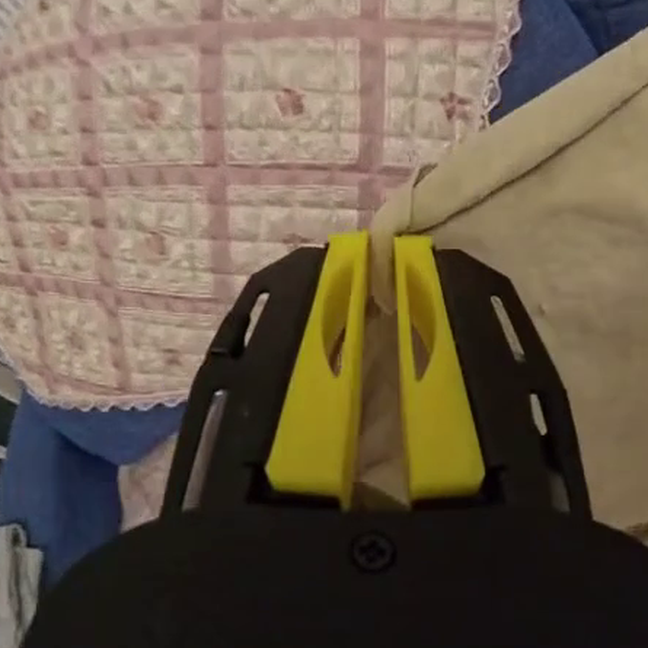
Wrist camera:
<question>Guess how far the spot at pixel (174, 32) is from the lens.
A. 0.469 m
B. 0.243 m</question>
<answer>A</answer>
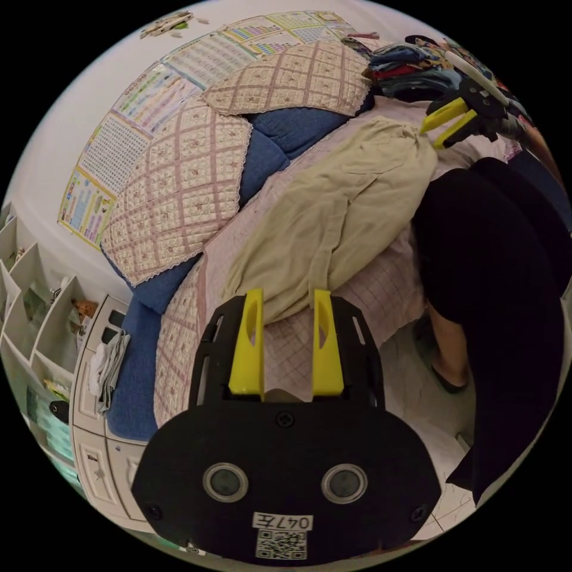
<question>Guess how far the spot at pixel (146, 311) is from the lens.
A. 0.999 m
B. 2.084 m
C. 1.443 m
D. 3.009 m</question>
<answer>A</answer>
